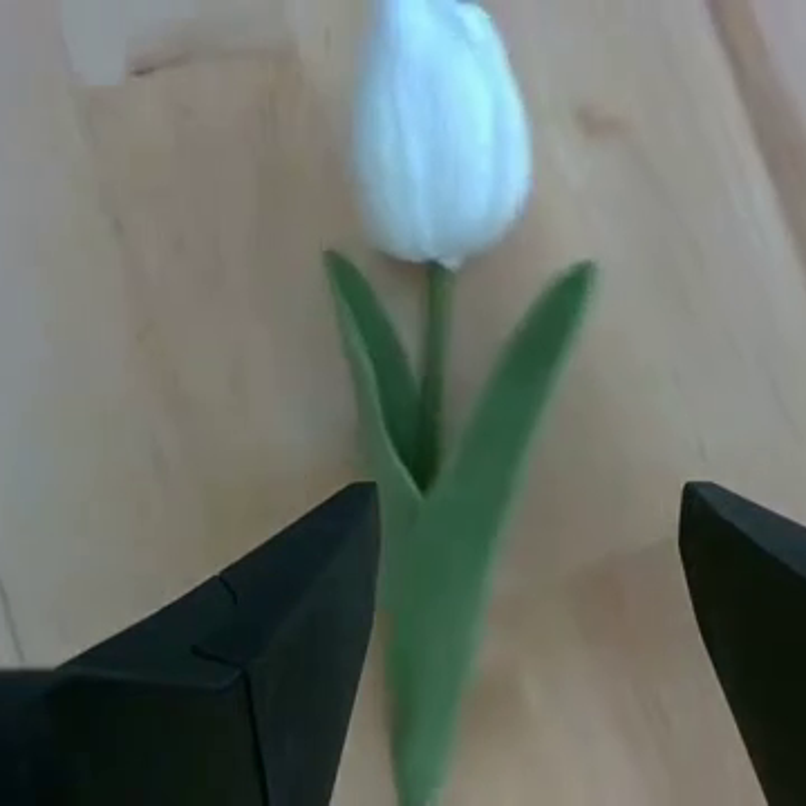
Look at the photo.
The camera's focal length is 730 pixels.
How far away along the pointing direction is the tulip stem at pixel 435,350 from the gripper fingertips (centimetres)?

Roughly 4.4 centimetres ahead of the tips.

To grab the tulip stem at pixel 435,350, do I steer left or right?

I'd say left.

